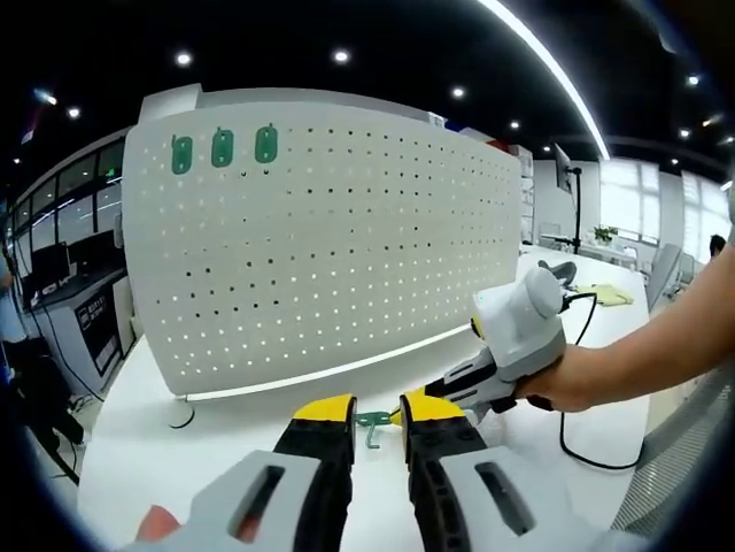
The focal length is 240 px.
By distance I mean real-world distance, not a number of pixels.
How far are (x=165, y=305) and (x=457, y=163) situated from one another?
47.0cm

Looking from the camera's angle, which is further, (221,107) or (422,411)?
(221,107)

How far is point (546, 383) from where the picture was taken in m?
0.145

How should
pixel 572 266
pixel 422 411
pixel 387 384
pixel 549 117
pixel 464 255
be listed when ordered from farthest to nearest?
pixel 549 117 → pixel 572 266 → pixel 464 255 → pixel 387 384 → pixel 422 411

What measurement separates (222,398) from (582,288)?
1072 millimetres

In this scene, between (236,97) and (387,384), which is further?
(236,97)

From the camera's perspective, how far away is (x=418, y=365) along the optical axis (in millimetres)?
360

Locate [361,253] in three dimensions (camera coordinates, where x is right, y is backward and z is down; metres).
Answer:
(-0.017, -0.316, -0.036)

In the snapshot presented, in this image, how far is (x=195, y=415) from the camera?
219 millimetres

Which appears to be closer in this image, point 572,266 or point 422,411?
point 422,411

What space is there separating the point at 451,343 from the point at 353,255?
0.808 ft

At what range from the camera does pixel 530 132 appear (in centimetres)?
332.6

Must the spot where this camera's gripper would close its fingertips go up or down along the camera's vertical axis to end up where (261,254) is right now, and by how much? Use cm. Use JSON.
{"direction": "up", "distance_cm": 8.1}

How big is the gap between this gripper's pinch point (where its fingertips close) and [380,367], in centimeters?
24.8

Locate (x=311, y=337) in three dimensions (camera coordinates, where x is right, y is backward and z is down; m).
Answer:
(-0.083, -0.312, 0.075)

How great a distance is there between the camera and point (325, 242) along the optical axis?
0.949 ft

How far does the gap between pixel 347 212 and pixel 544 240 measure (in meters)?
2.276

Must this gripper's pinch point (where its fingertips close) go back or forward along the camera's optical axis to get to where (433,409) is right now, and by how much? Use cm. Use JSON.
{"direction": "back", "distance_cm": 4.0}

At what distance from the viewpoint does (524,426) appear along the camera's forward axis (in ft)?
0.697

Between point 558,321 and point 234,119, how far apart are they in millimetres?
368

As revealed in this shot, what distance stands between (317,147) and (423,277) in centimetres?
24.4

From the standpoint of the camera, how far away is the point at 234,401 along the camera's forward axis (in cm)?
26.1

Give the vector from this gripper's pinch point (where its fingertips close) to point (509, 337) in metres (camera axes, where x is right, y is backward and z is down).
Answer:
(0.100, -0.028, -0.010)

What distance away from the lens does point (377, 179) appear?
0.298 meters

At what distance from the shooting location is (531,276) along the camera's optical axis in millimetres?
146

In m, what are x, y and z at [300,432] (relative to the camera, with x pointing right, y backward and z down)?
(-0.026, -0.072, 0.054)

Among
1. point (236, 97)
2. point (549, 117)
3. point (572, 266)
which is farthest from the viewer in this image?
point (549, 117)
